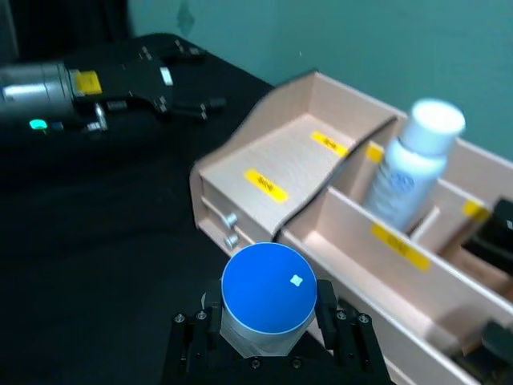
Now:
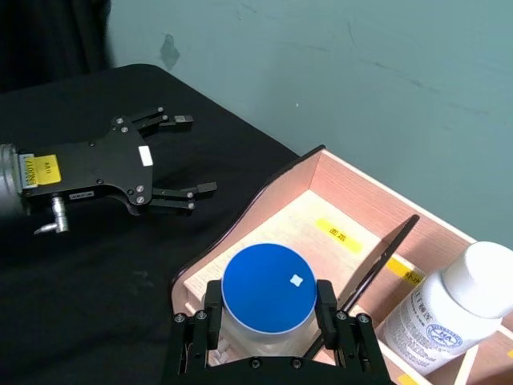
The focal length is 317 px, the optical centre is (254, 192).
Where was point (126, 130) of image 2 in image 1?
[150, 58]
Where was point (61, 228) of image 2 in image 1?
[103, 128]
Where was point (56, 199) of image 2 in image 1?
[98, 105]
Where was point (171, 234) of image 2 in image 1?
[190, 161]
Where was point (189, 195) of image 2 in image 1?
[202, 106]
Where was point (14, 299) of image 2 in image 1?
[65, 204]
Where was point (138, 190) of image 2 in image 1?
[161, 100]
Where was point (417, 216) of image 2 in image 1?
[396, 119]
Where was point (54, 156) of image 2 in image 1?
[95, 72]
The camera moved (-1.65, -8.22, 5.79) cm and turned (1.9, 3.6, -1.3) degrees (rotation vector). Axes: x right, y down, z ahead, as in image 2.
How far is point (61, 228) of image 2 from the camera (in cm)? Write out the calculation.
Same point in image 1: (103, 128)
Lens distortion: small
With the camera's turn undone = (103, 128) rotated by (-1.9, -3.6, 1.3) degrees = (80, 133)
Disparity in y = 133 - 228 = -95 px
Pixels from centre = 133 - 192 = -59 px
Depth = (focal length · move down - pixels from centre · move ahead) / disparity = (317 · (-8.22) - (-59) · 5.79) / (-95) = (-2605.74 - (-341.61)) / (-95) = -2264.13 / (-95) = 23.8 cm
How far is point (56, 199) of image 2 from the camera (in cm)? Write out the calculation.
Same point in image 1: (98, 105)
Lens distortion: small
With the camera's turn undone = (98, 105) rotated by (-1.9, -3.6, 1.3) degrees = (76, 110)
Disparity in y = 110 - 199 = -89 px
Pixels from centre = 110 - 192 = -82 px
Depth = (focal length · move down - pixels from centre · move ahead) / disparity = (317 · (-8.22) - (-82) · 5.79) / (-89) = (-2605.74 - (-474.78)) / (-89) = -2130.96 / (-89) = 23.9 cm
